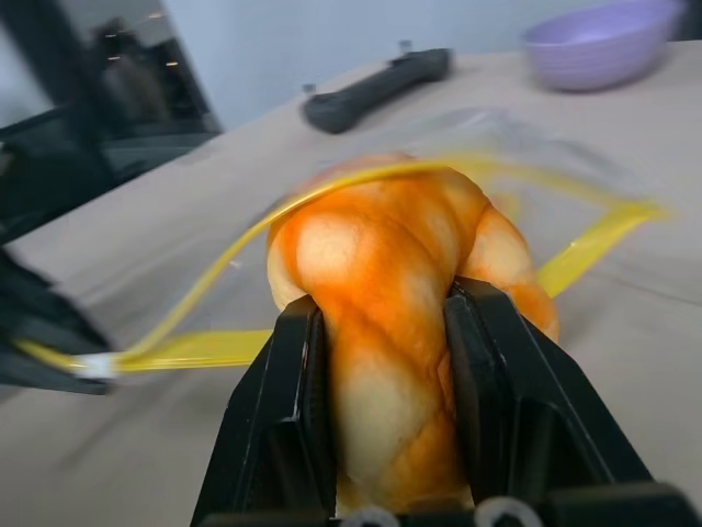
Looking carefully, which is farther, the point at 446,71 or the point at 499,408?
the point at 446,71

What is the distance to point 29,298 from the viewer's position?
0.135 metres

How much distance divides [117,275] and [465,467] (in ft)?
1.253

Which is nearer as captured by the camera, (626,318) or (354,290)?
(354,290)

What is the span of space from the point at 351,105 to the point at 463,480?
1.575ft

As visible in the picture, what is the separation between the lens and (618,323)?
0.651 feet

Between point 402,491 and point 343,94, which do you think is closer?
point 402,491

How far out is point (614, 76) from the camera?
1.226 feet

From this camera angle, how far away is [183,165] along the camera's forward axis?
24.16 inches

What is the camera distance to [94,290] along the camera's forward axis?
36.6 cm

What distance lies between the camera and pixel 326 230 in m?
0.081

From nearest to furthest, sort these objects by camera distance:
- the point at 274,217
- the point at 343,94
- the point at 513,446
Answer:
the point at 513,446 → the point at 274,217 → the point at 343,94

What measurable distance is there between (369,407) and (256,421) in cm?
1.8

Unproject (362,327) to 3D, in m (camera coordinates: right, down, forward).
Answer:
(0.002, 0.011, 0.073)

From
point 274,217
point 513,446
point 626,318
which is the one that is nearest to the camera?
point 513,446

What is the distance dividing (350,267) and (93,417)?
0.229 m

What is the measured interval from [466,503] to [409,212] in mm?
52

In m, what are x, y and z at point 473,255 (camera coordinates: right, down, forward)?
(0.029, -0.002, 0.100)

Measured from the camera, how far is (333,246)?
0.079m

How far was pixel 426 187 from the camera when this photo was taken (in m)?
0.095

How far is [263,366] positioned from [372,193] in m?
0.040

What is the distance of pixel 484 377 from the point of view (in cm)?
6.3

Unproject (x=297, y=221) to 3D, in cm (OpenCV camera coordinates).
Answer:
(-1.0, -0.8, 8.6)
